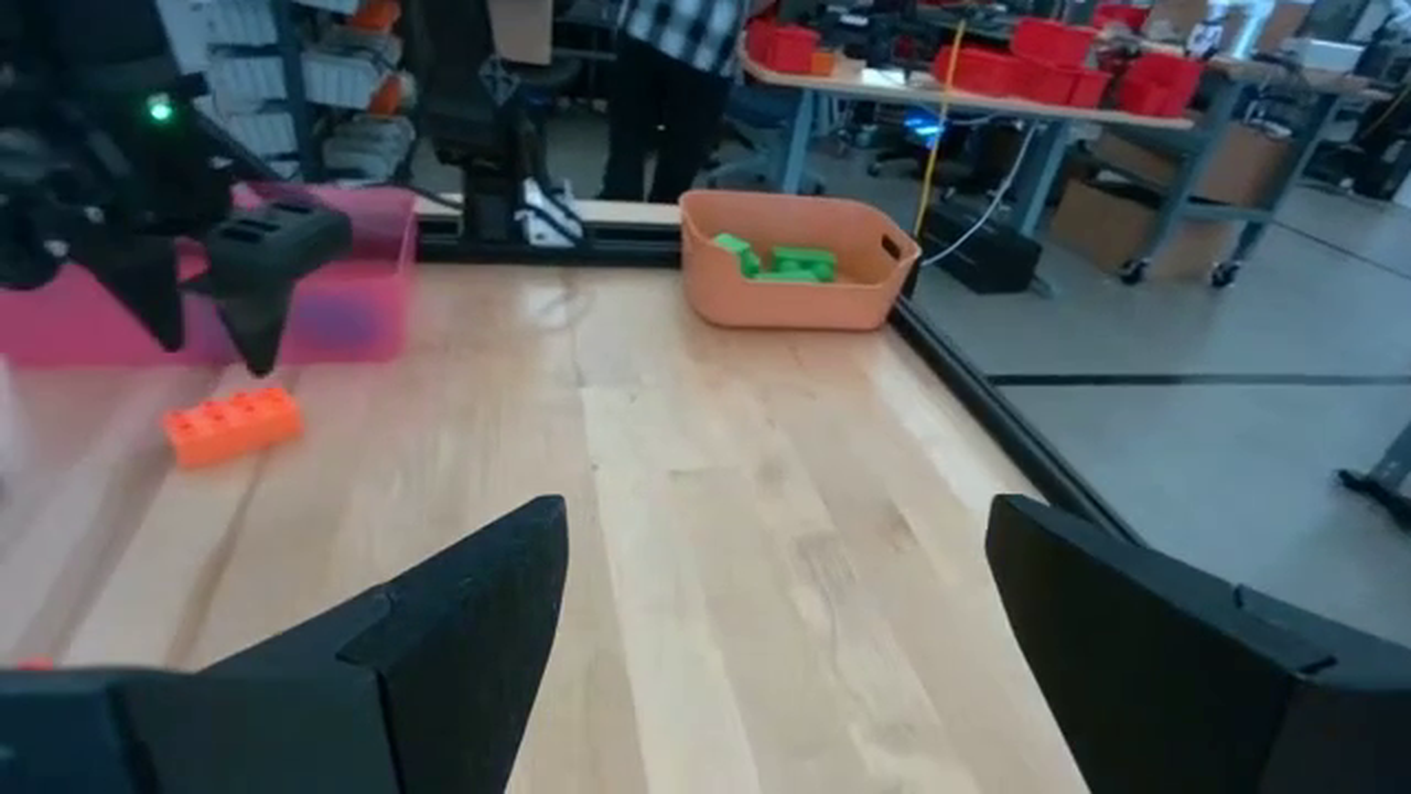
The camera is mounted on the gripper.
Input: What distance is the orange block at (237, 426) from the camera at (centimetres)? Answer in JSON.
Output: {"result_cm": 39.9}
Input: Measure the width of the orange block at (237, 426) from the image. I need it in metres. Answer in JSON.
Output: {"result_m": 0.033}
